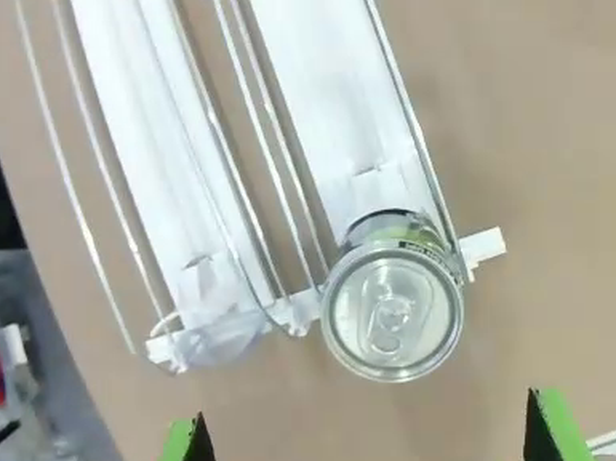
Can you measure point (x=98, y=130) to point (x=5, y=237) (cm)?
67.7
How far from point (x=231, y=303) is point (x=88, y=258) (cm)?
11.2
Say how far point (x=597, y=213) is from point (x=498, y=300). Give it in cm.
8.5
